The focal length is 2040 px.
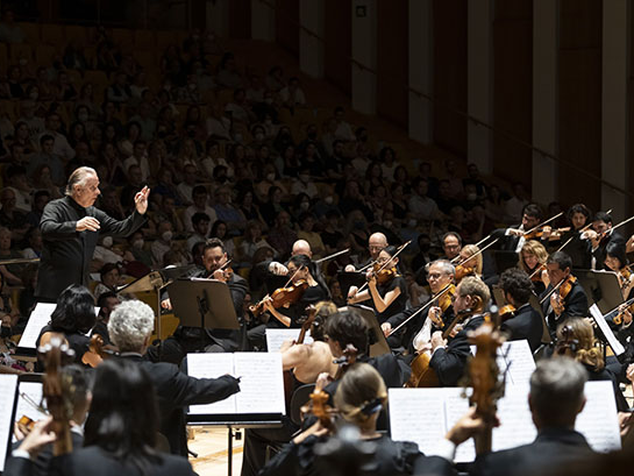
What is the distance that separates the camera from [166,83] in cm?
2540

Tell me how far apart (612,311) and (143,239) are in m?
6.84

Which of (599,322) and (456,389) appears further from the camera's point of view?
(599,322)

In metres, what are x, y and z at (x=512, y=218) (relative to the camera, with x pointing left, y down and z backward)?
(-2.40, -0.24, -25.11)

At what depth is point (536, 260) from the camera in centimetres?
1488

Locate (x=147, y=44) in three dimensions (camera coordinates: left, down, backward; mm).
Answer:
(2283, -2595, -27469)

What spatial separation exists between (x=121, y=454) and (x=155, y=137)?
17.7m

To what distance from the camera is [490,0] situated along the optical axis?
27.7 m

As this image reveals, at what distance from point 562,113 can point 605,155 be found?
1.31m

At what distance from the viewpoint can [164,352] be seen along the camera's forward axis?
1297 centimetres

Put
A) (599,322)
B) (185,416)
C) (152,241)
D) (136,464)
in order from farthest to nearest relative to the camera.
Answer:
(152,241)
(599,322)
(185,416)
(136,464)

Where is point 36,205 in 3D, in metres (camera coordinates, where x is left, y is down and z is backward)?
(2.52, -0.29, -18.35)

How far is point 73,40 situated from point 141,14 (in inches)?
151

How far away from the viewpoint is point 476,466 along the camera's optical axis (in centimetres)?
578

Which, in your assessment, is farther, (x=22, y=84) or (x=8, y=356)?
(x=22, y=84)

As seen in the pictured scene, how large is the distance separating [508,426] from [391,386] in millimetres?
1921

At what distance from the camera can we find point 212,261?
13986mm

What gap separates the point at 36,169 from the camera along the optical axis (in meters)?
19.9

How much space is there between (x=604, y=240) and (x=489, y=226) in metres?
6.24

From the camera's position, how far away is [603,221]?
59.9 ft

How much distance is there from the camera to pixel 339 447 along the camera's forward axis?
396 cm

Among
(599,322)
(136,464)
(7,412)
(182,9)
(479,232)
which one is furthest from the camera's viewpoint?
(182,9)

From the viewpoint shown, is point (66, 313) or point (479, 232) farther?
point (479, 232)
